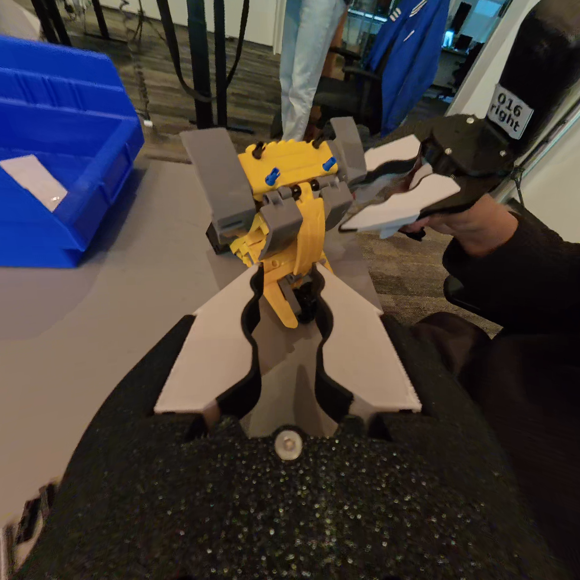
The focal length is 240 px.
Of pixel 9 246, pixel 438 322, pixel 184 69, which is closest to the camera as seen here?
pixel 9 246

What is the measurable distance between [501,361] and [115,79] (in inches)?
19.50

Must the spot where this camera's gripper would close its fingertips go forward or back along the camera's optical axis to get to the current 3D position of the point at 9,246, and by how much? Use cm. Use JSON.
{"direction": "forward", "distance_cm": 2.2}

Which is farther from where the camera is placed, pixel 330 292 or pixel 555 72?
pixel 555 72

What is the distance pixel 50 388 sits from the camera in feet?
0.493

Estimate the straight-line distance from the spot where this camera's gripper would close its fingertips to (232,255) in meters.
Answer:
0.115

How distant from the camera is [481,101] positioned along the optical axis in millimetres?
2110

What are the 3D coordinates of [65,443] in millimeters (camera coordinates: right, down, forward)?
(-125, 85, 136)

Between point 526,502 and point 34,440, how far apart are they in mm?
320

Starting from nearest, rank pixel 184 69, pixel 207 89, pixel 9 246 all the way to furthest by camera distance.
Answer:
pixel 9 246 → pixel 207 89 → pixel 184 69

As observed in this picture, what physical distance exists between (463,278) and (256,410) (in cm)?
29.3

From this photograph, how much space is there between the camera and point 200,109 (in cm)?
124.1

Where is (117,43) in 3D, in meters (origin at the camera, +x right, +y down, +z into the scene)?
(-2.265, -3.243, 3.203)

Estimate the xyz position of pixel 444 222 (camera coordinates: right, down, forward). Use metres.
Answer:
(0.161, -0.071, 0.254)

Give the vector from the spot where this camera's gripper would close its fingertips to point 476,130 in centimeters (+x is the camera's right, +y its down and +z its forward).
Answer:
(16.4, -12.6, 6.2)

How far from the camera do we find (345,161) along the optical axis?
0.522 ft

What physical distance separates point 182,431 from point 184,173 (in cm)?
34.9

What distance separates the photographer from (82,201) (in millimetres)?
184

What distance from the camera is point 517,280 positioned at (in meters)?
0.276

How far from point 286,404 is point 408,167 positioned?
0.228 m

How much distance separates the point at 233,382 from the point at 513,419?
0.848ft

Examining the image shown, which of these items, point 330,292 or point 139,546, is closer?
point 139,546

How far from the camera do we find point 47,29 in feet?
8.045

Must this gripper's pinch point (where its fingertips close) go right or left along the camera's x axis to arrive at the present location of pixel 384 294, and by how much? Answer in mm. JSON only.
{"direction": "right", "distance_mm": 504}

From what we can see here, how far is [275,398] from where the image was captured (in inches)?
6.71

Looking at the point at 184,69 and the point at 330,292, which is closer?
the point at 330,292

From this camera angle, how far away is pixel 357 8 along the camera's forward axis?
4.026m
